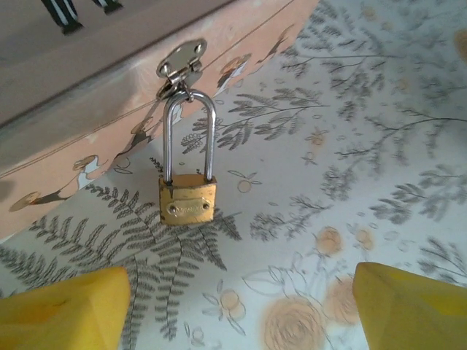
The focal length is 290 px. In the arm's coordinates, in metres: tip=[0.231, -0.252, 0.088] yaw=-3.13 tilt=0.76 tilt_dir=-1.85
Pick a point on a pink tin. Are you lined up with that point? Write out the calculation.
Pink tin: pixel (87, 80)
Where the gripper would land, going straight down: (207, 268)
Offset right in the picture ≈ -0.049 m
Offset up in the picture ≈ 0.060 m
Picture right, in the arm's axes = (cos(yaw), sin(yaw)) = (cos(-3.13), sin(-3.13)) = (-1.000, -0.012)
Picture up, in the arm's axes = (-sin(yaw), cos(yaw)) = (0.012, -1.000)
Move = offset right × picture right + offset up × picture up = -0.049 × (-1.000, -0.012) + 0.060 × (0.012, -1.000) = (0.050, -0.059) m
Target = tip + move = (0.231, -0.252) + (0.050, -0.059) = (0.281, -0.311) m
Length of the move = √(0.050² + (-0.059)²) = 0.077 m
Lined up (within 0.02 m)? 0.077 ≥ 0.02, so no
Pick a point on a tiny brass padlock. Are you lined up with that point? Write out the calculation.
Tiny brass padlock: pixel (187, 198)
Where the gripper would land, going straight down: (207, 268)
Offset right in the picture ≈ -0.014 m
Offset up in the picture ≈ 0.036 m
Picture right, in the arm's axes = (cos(yaw), sin(yaw)) = (cos(-3.13), sin(-3.13)) = (-1.000, -0.012)
Picture up, in the arm's axes = (-sin(yaw), cos(yaw)) = (0.012, -1.000)
Move = offset right × picture right + offset up × picture up = -0.014 × (-1.000, -0.012) + 0.036 × (0.012, -1.000) = (0.014, -0.036) m
Target = tip + move = (0.231, -0.252) + (0.014, -0.036) = (0.245, -0.288) m
Length of the move = √(0.014² + (-0.036)²) = 0.039 m
Lined up (within 0.02 m)? 0.039 ≥ 0.02, so no
